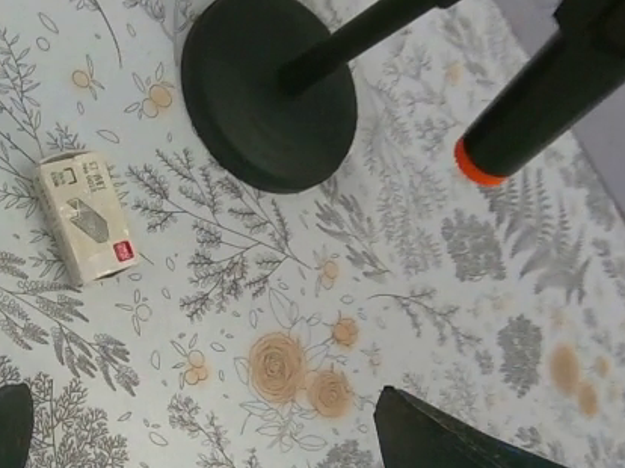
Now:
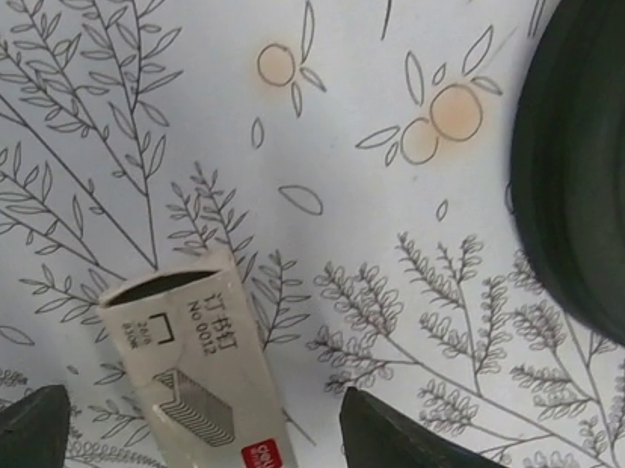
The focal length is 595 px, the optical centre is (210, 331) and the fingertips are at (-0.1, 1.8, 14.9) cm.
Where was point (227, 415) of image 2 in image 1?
[104, 225]
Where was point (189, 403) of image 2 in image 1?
[85, 217]
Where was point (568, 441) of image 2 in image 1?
[267, 245]
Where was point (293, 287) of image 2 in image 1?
[116, 178]
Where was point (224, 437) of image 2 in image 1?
[104, 237]
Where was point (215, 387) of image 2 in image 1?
[97, 209]
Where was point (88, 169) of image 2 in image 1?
[5, 128]
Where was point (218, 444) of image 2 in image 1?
[101, 241]
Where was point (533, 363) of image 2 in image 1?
[235, 206]
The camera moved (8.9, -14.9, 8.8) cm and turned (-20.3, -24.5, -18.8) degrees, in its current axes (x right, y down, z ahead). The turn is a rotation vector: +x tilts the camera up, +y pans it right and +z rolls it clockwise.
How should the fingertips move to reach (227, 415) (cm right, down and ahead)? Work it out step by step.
Same point in image 1: (104, 225)
Lens distortion: small
Without the rotation = (104, 225) rotated by (20.3, 24.5, 18.8) degrees = (453, -14)
Disparity in y = -14 - 415 = -429 px
Pixels from centre = -14 - 331 = -345 px
Depth = (focal length * move down - pixels from centre * move ahead) / disparity = (595 * (-14.9) - (-345) * 8.8) / (-429) = (-8865.5 - (-3036)) / (-429) = -5829.5 / (-429) = 13.6 cm
Right of the camera = (x - centre x) * depth / focal length = (227 - 210) * 13.6 / 595 = 0.4 cm
Down from the camera = (y - centre y) * depth / focal length = (415 - 331) * 13.6 / 595 = 1.9 cm
Offset = (right, down, depth) - fingertips = (0.4, 1.9, 13.6) - (-0.1, 1.8, 14.9) = (0.5, 0.1, -1.3) cm
Between the fingers? yes
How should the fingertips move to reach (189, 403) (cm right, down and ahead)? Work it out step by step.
Same point in image 1: (85, 217)
Lens distortion: small
Without the rotation = (85, 217) rotated by (20.3, 24.5, 18.8) degrees = (434, -29)
Disparity in y = -29 - 403 = -432 px
Pixels from centre = -29 - 331 = -360 px
Depth = (focal length * move down - pixels from centre * move ahead) / disparity = (595 * (-14.9) - (-360) * 8.8) / (-432) = (-8865.5 - (-3168)) / (-432) = -5697.5 / (-432) = 13.2 cm
Right of the camera = (x - centre x) * depth / focal length = (189 - 210) * 13.2 / 595 = -0.5 cm
Down from the camera = (y - centre y) * depth / focal length = (403 - 331) * 13.2 / 595 = 1.6 cm
Offset = (right, down, depth) - fingertips = (-0.5, 1.6, 13.2) - (-0.1, 1.8, 14.9) = (-0.4, -0.2, -1.7) cm
Between the fingers? maybe
